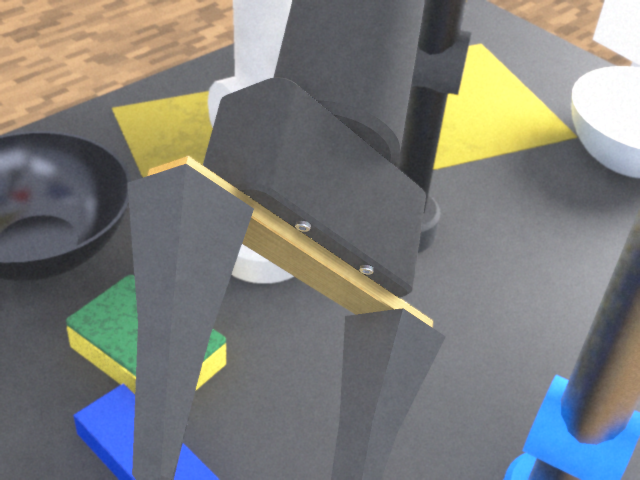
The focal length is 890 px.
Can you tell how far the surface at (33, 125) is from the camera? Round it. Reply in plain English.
Roughly 94cm from the viewpoint.
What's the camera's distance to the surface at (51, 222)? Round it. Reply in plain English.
I'd say 83cm.
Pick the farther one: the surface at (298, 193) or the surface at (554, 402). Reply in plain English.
The surface at (554, 402) is the more distant one.
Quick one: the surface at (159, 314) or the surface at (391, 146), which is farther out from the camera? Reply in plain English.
The surface at (391, 146) is deeper.
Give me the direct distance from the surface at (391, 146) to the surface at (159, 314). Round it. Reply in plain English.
Looks like 11cm.
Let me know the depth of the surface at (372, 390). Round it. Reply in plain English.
Around 31cm.
